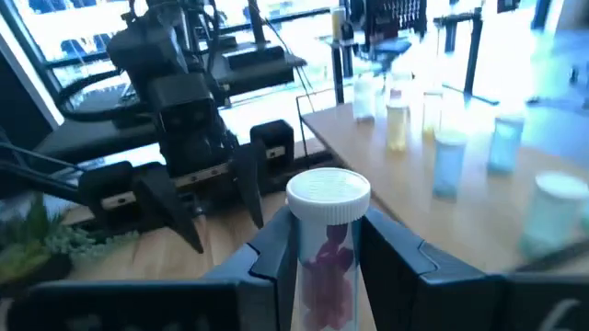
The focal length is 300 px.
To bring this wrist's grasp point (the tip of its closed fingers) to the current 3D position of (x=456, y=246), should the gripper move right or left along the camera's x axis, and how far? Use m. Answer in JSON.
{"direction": "right", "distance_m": 0.114}

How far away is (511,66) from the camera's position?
3.321 metres

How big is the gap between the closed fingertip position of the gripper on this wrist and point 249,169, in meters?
0.189

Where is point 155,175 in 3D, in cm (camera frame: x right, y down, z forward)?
(-12.5, 0.9, 25.5)

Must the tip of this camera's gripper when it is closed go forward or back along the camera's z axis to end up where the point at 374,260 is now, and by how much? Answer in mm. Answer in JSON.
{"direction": "back", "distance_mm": 26}

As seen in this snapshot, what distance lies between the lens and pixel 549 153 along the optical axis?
0.323 meters

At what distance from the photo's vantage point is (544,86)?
276.3cm

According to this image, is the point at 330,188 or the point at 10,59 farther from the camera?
the point at 10,59

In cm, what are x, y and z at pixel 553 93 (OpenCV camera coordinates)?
(225.5, -64.0, 262.6)

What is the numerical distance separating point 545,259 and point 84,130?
1.046 metres

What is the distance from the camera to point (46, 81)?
9.357 ft

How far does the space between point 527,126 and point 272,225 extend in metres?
2.793

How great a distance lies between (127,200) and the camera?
0.260m

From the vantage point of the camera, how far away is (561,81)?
2.798 meters

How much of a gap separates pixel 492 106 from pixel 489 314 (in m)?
3.127

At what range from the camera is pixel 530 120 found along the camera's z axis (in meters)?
2.314

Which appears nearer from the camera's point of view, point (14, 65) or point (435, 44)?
point (14, 65)

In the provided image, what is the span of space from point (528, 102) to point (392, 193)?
3.009 metres

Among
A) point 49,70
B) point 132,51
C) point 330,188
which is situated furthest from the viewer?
point 49,70

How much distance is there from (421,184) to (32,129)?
3335 millimetres

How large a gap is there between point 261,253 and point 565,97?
3409mm

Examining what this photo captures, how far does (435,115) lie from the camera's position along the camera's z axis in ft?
1.222

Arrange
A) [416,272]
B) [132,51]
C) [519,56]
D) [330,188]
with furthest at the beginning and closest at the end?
[519,56], [132,51], [330,188], [416,272]

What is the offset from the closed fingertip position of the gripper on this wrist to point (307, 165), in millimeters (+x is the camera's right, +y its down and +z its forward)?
(5, -17, 514)

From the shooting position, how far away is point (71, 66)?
2950 mm

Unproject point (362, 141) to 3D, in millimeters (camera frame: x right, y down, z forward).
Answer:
(84, -33, 407)

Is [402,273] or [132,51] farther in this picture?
[132,51]
